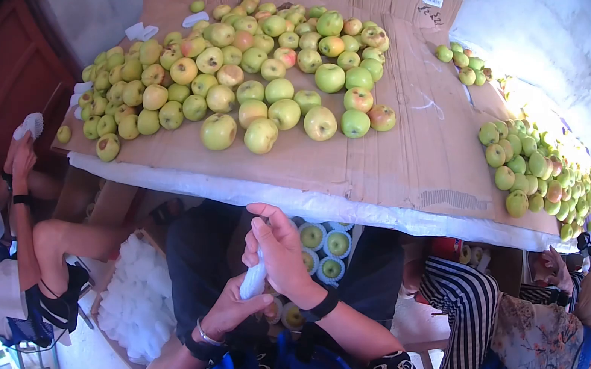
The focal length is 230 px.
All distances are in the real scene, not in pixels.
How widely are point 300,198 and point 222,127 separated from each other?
0.195 meters

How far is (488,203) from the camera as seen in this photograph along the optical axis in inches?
16.23

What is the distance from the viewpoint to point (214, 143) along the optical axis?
406 mm

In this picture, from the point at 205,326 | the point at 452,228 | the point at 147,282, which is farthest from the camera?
the point at 147,282

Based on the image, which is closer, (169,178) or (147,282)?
(169,178)

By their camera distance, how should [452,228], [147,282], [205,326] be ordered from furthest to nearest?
[147,282] > [452,228] > [205,326]

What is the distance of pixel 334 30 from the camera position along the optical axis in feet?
1.615

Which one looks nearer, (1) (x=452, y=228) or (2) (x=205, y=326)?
(2) (x=205, y=326)

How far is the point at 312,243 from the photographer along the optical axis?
638 millimetres

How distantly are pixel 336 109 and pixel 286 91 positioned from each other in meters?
0.136

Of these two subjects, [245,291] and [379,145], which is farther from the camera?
[379,145]

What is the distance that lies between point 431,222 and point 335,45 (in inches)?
18.51

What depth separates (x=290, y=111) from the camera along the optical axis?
42.4cm

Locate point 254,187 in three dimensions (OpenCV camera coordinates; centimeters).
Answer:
(-7.6, 0.6, 42.5)

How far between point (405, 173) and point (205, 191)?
15.69 inches

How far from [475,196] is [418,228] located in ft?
0.606

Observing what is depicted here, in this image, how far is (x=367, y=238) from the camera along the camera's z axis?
1.777 ft

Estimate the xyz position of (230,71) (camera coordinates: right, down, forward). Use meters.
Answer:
(-0.144, -0.250, 0.455)

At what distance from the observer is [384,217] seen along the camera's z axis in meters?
0.412

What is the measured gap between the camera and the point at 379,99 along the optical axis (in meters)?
0.515

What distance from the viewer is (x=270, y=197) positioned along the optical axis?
16.59 inches

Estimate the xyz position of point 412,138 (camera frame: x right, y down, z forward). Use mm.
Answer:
(267, -106, 473)

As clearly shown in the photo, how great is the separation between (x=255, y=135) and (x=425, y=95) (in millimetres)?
477
